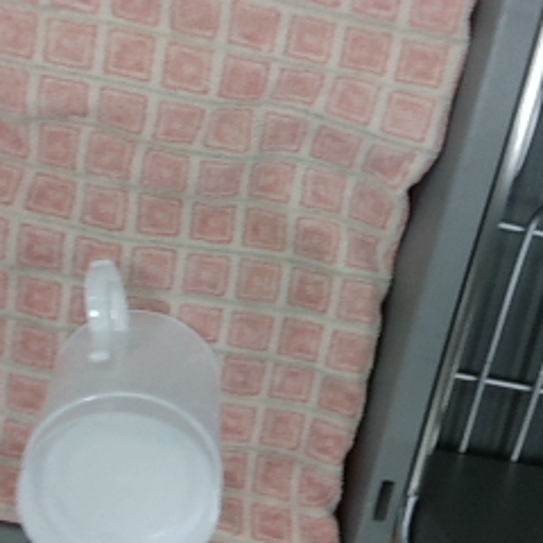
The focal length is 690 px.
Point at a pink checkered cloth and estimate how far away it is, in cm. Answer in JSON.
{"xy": [231, 150], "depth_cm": 27.3}
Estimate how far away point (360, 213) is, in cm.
29.5
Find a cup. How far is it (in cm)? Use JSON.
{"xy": [123, 462], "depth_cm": 22.8}
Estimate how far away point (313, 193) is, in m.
0.288
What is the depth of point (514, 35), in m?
0.251
